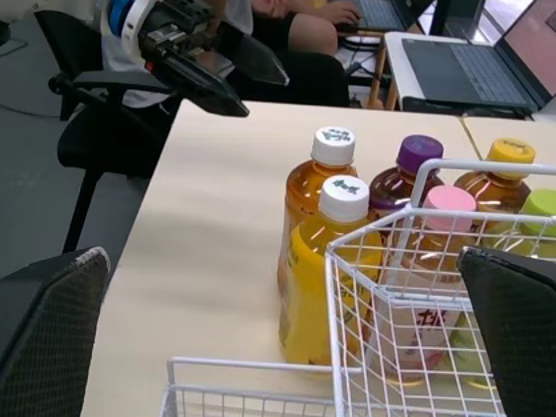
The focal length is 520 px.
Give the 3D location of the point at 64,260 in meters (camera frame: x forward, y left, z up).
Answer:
(0.084, 0.035, -0.008)

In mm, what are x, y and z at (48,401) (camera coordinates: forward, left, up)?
(70, 32, -27)

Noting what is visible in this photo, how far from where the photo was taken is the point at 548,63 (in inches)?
46.40

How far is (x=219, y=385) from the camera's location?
1.339 feet

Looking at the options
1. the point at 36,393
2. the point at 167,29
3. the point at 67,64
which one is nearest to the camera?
the point at 36,393

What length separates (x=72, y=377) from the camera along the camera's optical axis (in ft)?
0.26

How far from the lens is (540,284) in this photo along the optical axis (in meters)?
0.08

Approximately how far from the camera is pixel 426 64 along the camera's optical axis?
1.28 m

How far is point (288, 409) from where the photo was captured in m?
0.40

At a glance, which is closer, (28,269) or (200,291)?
(28,269)

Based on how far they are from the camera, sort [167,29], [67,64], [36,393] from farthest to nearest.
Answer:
[67,64], [167,29], [36,393]

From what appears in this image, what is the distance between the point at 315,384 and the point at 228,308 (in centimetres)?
10.3

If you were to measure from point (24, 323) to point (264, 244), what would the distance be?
474 mm

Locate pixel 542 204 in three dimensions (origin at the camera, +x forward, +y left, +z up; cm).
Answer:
(35.8, -17.6, 0.3)

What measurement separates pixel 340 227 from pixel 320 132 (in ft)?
0.27

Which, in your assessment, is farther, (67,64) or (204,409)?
(67,64)

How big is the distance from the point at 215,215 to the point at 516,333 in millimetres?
499

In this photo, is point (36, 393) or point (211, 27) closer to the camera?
point (36, 393)

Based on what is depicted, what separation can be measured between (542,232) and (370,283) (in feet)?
0.43

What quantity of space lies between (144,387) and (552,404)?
37.2 centimetres

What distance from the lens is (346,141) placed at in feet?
1.30

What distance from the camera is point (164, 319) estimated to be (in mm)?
453

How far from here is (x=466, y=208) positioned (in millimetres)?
351
